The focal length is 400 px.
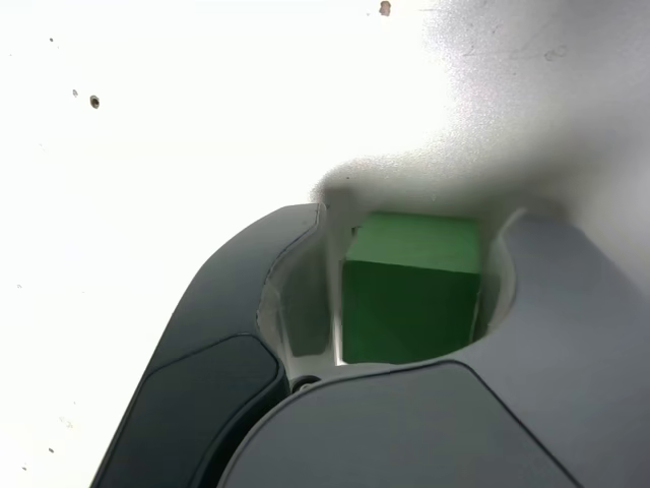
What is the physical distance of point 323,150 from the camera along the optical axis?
0.143 m

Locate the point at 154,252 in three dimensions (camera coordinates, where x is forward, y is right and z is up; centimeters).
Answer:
(18.7, -7.9, -0.4)

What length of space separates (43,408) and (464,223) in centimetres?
31.6

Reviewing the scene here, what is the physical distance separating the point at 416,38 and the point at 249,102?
61mm

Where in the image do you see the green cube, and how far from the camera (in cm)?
(408, 288), 11.2 cm

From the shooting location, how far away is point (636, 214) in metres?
0.123

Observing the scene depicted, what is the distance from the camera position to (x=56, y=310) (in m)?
0.229

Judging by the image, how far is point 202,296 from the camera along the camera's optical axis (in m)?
0.086

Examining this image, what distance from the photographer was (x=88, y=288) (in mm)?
212

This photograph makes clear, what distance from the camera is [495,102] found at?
12.1 centimetres

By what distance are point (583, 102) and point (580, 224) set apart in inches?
1.52

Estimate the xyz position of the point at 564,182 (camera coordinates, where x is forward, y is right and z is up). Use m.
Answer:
(0.125, 0.077, 0.020)

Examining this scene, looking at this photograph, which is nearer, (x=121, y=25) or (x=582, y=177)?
(x=582, y=177)

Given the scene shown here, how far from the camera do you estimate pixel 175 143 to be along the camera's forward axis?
159mm

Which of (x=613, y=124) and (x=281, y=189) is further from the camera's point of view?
(x=281, y=189)

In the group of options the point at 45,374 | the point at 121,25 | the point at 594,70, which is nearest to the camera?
the point at 594,70

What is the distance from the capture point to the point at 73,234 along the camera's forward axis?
0.650 ft
